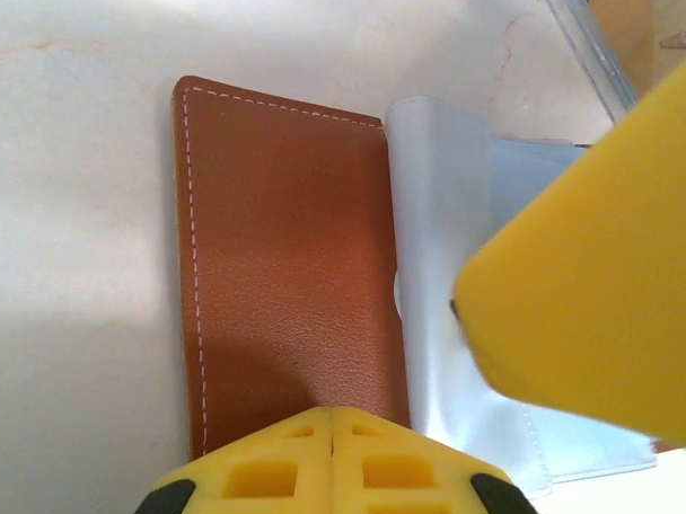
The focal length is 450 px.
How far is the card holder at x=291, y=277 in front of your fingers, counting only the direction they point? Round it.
I'd say 2 centimetres.

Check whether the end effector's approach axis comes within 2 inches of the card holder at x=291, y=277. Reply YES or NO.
YES

